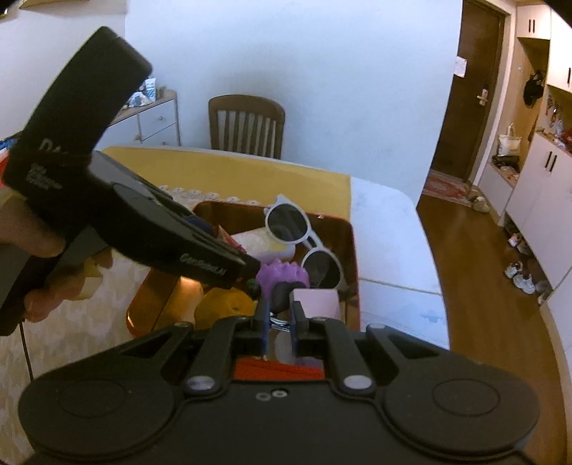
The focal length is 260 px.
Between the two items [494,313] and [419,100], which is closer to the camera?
[419,100]

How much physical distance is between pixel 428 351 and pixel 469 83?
2.928 meters

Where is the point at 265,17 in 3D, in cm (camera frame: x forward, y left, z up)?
(80.8, 6.2, 94.9)

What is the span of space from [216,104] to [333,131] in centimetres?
54.7

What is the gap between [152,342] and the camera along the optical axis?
2.97 inches

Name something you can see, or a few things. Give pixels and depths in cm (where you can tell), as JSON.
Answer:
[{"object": "worktop", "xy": [390, 250], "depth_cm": 35.3}, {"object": "small metal clip", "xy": [278, 322]}]

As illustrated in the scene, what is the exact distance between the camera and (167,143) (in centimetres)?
117.6

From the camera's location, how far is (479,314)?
3.701ft

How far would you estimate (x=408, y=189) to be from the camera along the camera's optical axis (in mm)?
1165

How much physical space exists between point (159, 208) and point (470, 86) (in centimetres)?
294.4

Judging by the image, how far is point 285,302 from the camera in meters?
0.225

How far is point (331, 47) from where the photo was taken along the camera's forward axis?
2.783ft

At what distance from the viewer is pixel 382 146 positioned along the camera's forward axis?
3.514 ft

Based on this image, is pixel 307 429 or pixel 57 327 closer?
pixel 307 429

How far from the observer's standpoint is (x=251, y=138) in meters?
1.137

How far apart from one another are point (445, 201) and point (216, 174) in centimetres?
227.2

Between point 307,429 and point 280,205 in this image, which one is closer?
point 307,429

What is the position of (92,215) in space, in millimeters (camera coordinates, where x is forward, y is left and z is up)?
(91, 79, 12)
